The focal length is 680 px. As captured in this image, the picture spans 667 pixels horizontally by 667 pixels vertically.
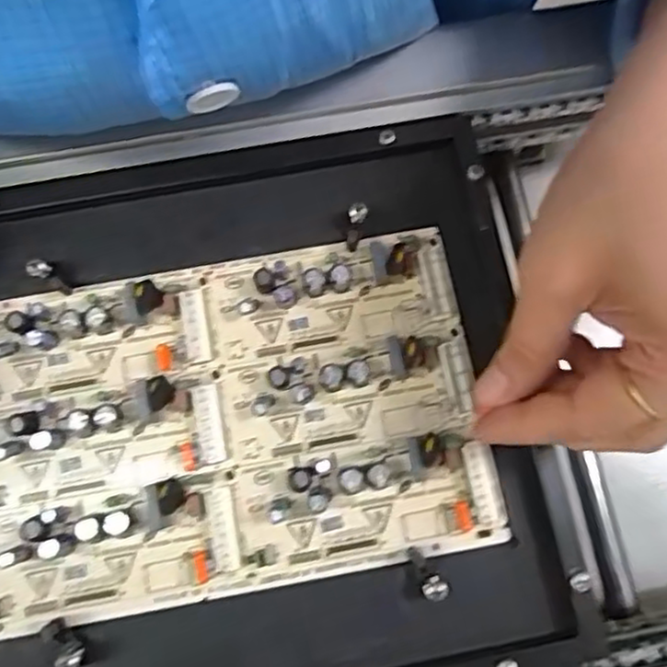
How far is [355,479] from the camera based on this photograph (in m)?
0.285

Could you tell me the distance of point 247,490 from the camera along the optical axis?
0.950 ft

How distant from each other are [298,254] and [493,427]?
11.8 centimetres

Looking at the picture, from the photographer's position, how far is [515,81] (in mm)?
320

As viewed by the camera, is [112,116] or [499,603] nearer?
[112,116]

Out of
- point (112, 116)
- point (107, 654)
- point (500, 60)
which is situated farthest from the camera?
point (500, 60)

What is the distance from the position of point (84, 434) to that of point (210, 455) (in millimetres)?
55

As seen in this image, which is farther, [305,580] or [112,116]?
[305,580]

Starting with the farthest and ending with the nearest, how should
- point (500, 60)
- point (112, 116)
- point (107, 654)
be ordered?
point (500, 60)
point (107, 654)
point (112, 116)

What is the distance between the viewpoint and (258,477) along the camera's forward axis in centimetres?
29.1

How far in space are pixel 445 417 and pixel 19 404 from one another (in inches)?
7.20

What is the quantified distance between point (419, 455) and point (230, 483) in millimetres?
78

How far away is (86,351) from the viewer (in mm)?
298

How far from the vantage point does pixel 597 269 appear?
203 mm

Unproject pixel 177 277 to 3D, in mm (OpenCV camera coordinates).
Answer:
(-71, -26, 304)

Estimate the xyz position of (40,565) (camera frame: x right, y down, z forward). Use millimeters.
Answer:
(-118, 92, 283)

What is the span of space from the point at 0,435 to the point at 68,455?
3.1cm

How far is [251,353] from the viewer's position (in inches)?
11.77

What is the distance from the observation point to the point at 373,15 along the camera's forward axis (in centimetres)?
24.3

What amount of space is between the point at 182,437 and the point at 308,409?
0.179ft

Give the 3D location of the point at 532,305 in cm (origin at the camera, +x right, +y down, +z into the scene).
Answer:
(6.4, -1.0, 22.3)

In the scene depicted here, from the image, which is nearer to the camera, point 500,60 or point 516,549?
point 516,549

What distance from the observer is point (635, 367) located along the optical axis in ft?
0.670
